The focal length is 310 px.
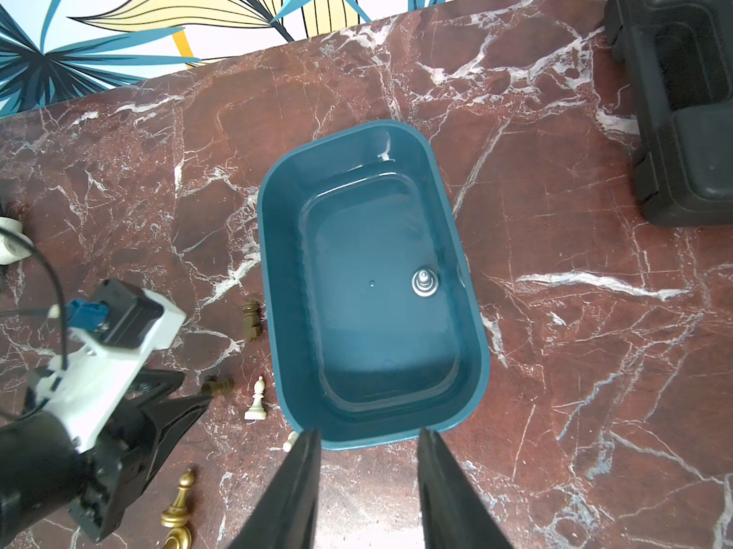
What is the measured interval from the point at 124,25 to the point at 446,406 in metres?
0.58

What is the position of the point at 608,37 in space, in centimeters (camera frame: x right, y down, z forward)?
(24.2, -22.0, 30.4)

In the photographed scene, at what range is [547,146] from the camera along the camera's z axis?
0.31 metres

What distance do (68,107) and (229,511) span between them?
59.7 centimetres

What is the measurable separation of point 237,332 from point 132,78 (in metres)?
0.44

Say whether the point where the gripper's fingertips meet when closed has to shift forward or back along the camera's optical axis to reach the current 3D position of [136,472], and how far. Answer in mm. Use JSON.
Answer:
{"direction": "forward", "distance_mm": 109}

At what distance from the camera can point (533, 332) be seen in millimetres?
277

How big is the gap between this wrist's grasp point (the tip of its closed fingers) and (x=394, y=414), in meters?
0.18

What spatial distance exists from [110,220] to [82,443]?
12.75 inches

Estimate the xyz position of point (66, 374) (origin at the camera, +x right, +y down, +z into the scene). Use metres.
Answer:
(-0.187, 0.058, 0.193)

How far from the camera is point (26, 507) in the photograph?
0.552 feet

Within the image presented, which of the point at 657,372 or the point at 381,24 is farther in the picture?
the point at 381,24

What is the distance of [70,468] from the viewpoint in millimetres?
186

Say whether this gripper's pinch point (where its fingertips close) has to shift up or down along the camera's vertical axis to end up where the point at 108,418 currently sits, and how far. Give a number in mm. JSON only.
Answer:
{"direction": "down", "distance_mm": 39}

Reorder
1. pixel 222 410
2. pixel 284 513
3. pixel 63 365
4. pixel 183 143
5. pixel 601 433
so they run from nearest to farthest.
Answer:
pixel 284 513
pixel 63 365
pixel 601 433
pixel 222 410
pixel 183 143

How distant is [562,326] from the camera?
27.3 centimetres

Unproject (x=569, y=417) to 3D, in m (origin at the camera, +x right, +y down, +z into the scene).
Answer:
(0.169, 0.110, 0.258)

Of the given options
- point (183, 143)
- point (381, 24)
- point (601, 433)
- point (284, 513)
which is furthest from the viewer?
point (183, 143)

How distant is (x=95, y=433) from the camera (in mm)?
193

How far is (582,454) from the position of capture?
9.88 inches

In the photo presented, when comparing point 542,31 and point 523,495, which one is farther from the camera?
point 542,31

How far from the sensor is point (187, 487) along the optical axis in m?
0.31

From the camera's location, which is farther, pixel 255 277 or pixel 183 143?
pixel 183 143

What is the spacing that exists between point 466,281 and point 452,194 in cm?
12.2

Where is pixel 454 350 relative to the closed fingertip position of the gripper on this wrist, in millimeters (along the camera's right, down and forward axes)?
(80, 15, 187)

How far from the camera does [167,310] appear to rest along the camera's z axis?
211 millimetres

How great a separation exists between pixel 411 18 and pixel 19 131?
63.5 cm
